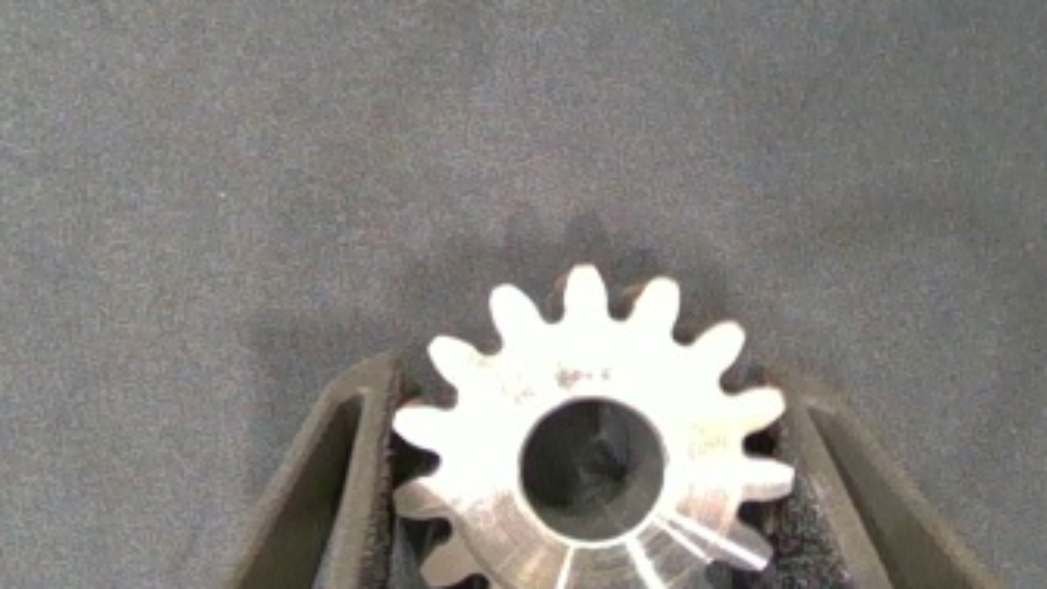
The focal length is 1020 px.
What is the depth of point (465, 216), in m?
0.121
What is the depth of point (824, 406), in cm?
11.1
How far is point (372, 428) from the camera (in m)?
0.106
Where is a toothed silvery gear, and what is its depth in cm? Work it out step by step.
Position in the image: (593, 481)
Edge pixels: (430, 471), (760, 458)
Size in the image = √((760 − 430)² + (471 − 458)²) = 330 px
Physical size ≈ 3.6 cm
Depth = focal length × physical size / size in the image = 1020 × 3.6 / 330 = 11.1 cm
